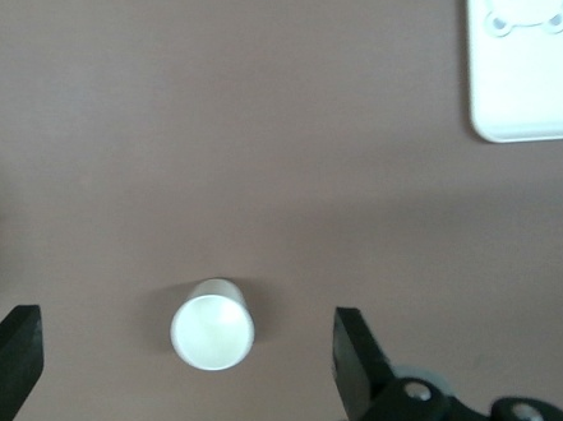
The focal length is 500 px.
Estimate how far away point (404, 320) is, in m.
0.566
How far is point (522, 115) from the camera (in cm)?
54.9
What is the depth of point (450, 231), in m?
0.560
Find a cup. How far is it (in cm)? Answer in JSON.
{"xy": [212, 327], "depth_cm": 48.0}
